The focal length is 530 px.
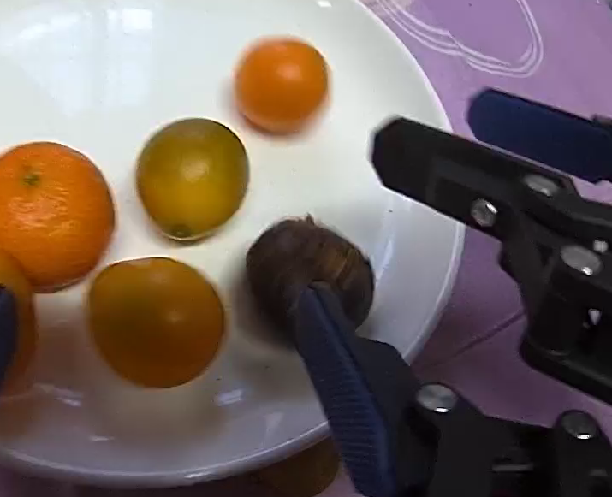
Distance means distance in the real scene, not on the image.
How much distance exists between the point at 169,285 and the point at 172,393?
40 mm

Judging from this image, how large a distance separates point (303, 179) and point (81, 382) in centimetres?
11.7

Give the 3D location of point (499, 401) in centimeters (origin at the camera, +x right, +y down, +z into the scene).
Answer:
(8.5, 6.5, 20.7)

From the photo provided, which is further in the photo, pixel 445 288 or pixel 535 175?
pixel 445 288

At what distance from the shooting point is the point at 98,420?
0.14 meters

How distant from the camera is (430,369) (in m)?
0.20

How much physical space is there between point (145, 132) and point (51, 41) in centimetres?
6.5

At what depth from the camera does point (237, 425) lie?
14.6 cm

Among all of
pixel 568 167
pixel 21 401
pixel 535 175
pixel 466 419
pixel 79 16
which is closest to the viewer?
pixel 466 419

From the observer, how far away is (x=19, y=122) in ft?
0.59

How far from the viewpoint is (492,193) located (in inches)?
4.25

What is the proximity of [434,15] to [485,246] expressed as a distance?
151mm

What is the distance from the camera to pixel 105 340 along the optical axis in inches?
5.38

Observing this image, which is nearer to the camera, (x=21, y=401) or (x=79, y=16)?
(x=21, y=401)

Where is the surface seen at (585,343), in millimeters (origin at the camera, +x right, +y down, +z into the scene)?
(53, 19, 87)

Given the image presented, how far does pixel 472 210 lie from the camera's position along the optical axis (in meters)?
0.11

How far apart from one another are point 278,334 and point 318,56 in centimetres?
11.0

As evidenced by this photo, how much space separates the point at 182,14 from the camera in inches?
9.05

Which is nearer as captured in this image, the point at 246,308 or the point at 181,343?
the point at 181,343

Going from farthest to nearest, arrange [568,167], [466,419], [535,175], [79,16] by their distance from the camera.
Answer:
[79,16]
[568,167]
[535,175]
[466,419]

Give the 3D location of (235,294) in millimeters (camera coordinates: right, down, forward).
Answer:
(-24, 16, 180)

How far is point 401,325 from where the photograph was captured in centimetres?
17.1

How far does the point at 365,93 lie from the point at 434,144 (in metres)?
0.12
